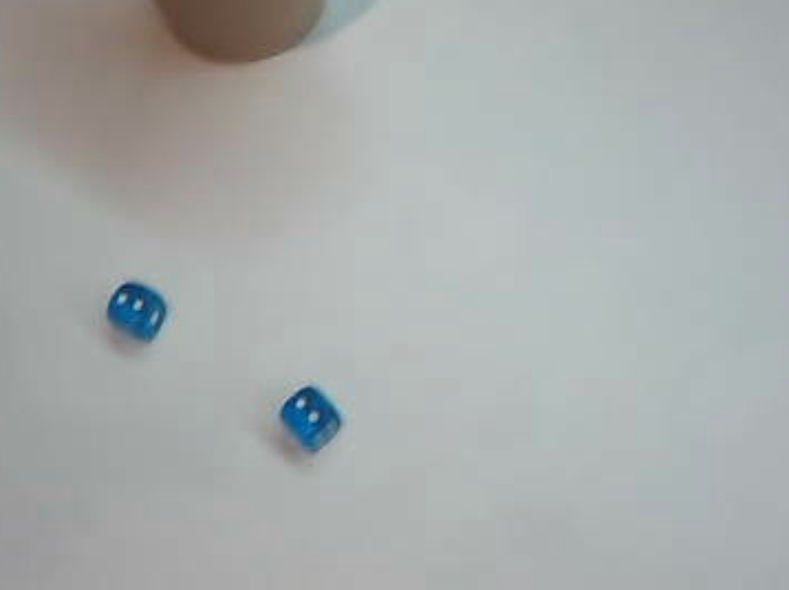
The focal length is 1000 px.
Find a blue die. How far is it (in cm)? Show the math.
Position in the image: (311, 419)
Endpoints: (291, 398), (330, 437)
Apparent span = √((330 - 291)² + (437 - 398)²) = 55 px
Physical span ≈ 1.3 cm
Distance = focal length · physical span / apparent span = 1000 · 1.3 / 55 = 23.6 cm
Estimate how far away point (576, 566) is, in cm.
23.2
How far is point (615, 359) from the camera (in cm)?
25.4
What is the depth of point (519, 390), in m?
0.253
